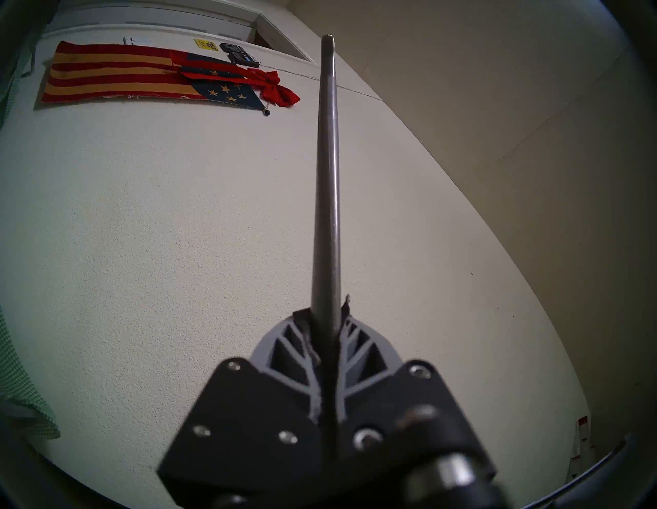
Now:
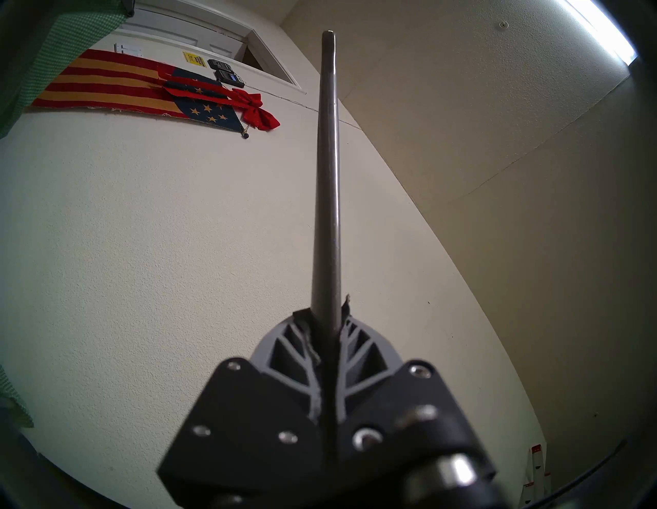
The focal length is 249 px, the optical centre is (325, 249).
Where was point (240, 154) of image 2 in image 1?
[261, 133]
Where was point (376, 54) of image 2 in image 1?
[389, 22]
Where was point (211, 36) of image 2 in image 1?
[219, 25]
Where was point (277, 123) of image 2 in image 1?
[297, 98]
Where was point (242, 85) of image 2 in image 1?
[257, 65]
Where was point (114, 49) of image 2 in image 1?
[124, 42]
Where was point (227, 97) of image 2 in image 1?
[244, 77]
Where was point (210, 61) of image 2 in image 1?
[222, 45]
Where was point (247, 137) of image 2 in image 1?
[268, 114]
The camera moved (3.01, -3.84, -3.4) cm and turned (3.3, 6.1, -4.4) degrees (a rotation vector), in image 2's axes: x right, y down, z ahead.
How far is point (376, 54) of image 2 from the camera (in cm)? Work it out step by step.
In image 1: (389, 22)
Lens distortion: too large to triangulate
Depth by eye ≈ 189.2 cm
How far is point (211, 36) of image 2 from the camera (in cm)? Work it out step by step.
In image 1: (219, 25)
Lens distortion: too large to triangulate
Depth by eye ≈ 163.2 cm
